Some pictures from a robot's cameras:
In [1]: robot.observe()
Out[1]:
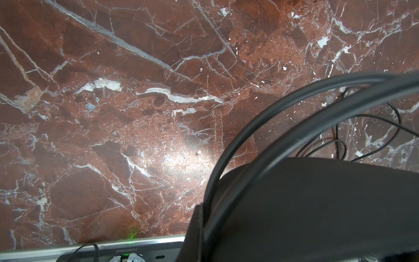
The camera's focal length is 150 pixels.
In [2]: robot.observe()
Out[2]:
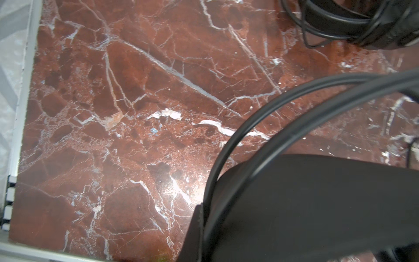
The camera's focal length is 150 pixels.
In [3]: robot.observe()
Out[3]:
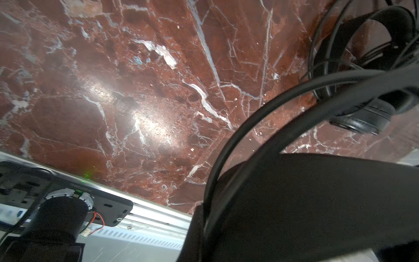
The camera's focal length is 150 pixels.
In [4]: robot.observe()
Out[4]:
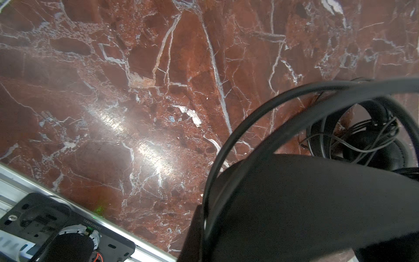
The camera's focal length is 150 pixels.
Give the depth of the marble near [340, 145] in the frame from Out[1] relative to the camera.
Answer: Roughly 303 mm from the viewpoint.
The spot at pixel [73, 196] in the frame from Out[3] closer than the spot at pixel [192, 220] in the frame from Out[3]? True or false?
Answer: false
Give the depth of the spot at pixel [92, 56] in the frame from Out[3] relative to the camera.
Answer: The spot at pixel [92, 56] in the frame from Out[3] sits about 178 mm away.
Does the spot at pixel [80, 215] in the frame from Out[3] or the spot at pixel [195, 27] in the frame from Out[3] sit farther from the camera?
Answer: The spot at pixel [80, 215] in the frame from Out[3] sits farther back.
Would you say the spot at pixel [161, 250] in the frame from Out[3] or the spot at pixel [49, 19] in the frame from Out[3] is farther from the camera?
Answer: The spot at pixel [161, 250] in the frame from Out[3] is more distant.
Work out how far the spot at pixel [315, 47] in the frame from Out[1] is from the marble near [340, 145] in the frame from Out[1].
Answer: Just about 192 mm.
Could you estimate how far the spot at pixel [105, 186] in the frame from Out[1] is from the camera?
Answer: The spot at pixel [105, 186] in the frame from Out[1] sits about 225 mm away.
